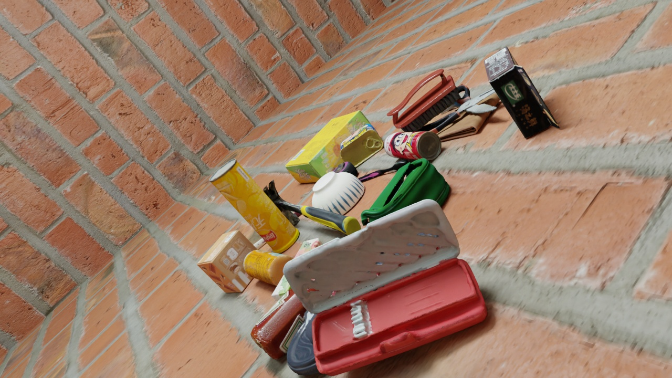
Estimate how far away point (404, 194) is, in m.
0.739
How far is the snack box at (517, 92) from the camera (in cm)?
73.5
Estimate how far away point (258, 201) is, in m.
0.971
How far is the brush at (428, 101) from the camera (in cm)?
96.2
